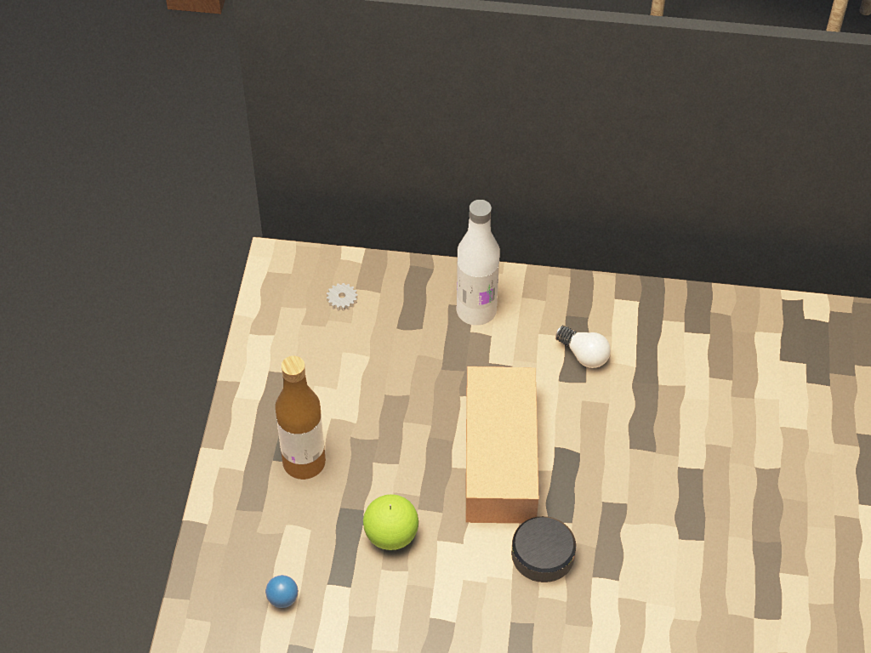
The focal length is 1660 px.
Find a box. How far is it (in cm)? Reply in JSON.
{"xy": [501, 445], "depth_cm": 224.7}
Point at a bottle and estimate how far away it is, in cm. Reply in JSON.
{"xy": [478, 268], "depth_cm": 234.3}
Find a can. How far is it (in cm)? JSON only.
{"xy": [543, 549], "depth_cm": 218.8}
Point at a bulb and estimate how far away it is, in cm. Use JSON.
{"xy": [585, 346], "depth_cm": 237.1}
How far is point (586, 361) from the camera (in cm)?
237.6
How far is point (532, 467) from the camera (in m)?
2.226
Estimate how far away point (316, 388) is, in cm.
238.2
